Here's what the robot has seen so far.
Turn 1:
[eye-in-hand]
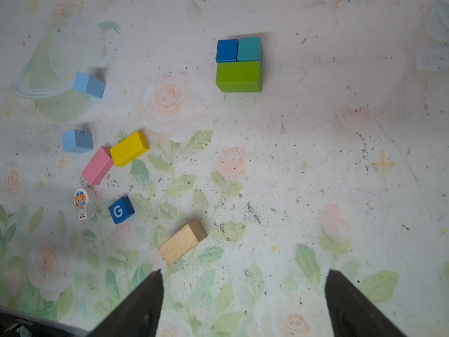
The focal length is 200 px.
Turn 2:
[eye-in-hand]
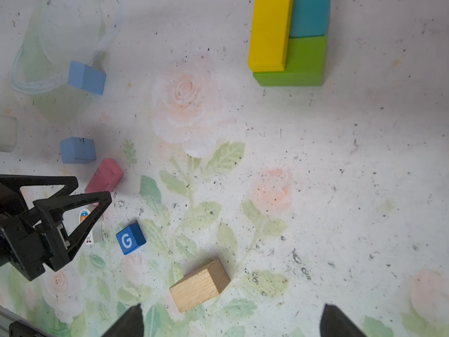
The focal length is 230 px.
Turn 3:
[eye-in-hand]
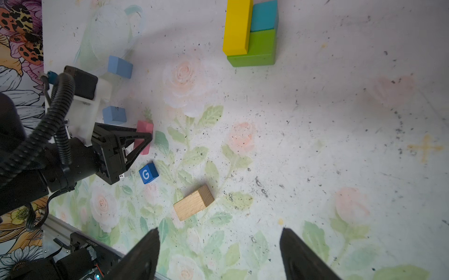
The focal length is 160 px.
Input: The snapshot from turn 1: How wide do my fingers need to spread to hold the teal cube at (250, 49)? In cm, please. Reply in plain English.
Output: It's about 3.4 cm across.
